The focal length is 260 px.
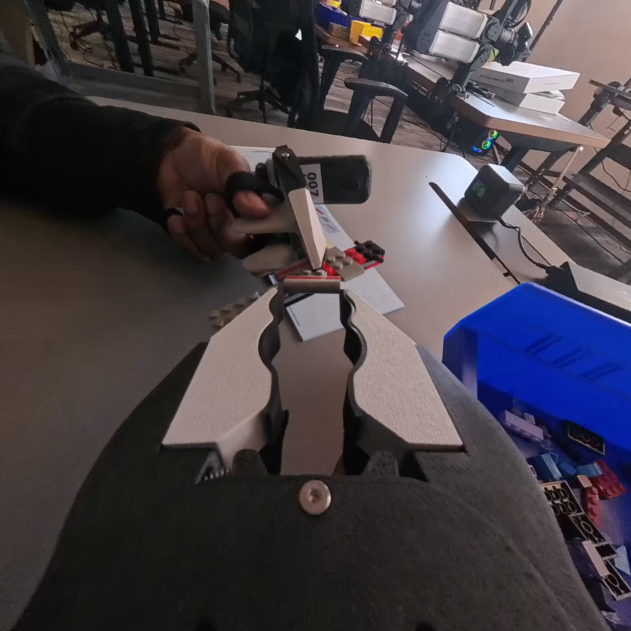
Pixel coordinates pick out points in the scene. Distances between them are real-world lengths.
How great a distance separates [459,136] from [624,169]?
9.174ft

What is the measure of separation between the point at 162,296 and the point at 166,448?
0.670 feet

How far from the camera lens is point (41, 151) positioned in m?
0.226

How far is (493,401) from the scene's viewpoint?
23.9 cm

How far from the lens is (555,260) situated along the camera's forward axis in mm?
428

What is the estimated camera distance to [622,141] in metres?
2.401

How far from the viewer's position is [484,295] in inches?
13.13

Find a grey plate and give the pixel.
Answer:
(232, 309)

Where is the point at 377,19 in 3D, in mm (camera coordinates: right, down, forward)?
(299, -1426, 1277)

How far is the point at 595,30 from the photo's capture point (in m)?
2.684

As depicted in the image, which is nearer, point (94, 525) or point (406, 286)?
point (94, 525)

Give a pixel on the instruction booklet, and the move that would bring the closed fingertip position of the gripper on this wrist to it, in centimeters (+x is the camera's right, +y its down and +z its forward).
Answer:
[322,314], offset (0.8, 1.4, 10.6)

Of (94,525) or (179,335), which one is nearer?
(94,525)

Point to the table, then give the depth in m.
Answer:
(102, 324), 0.207 m

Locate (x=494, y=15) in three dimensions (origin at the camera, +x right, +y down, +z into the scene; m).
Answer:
(0.618, -1.033, 0.913)

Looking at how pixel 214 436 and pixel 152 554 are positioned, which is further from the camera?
pixel 214 436

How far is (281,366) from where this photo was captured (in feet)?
0.718

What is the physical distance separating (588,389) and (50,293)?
443 millimetres

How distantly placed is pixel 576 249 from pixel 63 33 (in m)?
5.167

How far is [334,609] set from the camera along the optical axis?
39 mm

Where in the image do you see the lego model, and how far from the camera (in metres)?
(344, 261), 0.169 metres
